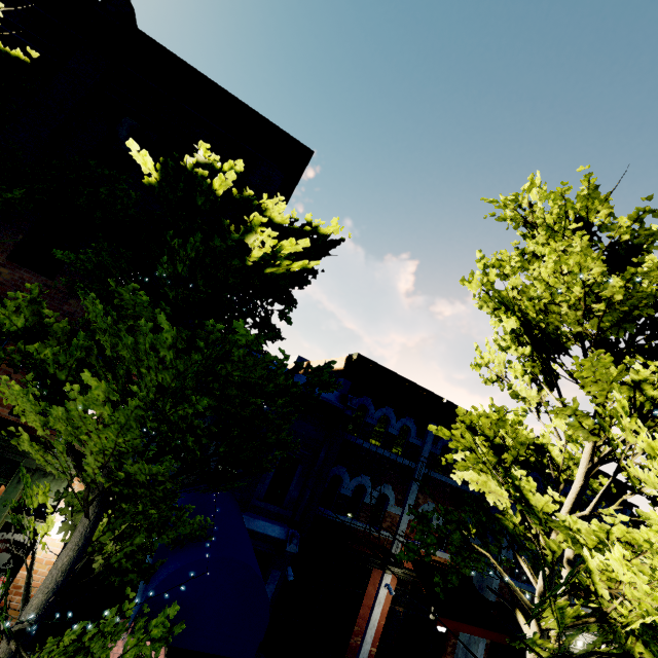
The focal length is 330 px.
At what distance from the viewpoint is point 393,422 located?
39.9 feet

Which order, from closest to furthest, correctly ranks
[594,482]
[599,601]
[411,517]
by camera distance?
[599,601]
[594,482]
[411,517]

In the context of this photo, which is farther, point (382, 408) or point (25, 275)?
point (382, 408)

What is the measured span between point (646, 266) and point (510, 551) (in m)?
11.2

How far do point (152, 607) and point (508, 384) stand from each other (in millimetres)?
12325

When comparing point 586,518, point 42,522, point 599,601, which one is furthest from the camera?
point 586,518

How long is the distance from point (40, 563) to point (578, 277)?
46.6 feet

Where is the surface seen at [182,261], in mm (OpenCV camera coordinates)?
(-2147, -987, 4820)

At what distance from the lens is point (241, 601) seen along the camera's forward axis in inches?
202

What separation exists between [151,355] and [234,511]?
4.83 metres

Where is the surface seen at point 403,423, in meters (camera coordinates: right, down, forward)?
(2.79, 3.52, 12.30)

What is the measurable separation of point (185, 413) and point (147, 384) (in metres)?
0.72

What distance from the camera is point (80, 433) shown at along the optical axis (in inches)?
164

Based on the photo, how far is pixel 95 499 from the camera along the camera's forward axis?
4559 millimetres

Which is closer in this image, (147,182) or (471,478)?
(147,182)

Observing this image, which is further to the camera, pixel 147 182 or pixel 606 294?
pixel 606 294

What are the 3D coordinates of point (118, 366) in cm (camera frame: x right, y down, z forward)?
(-296, 53, 462)

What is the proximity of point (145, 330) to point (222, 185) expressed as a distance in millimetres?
2174

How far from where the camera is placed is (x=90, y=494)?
487 centimetres

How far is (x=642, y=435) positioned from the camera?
5.57 m

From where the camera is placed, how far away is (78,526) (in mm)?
4762

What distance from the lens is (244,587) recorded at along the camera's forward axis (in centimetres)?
517

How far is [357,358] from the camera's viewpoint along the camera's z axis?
1156 cm
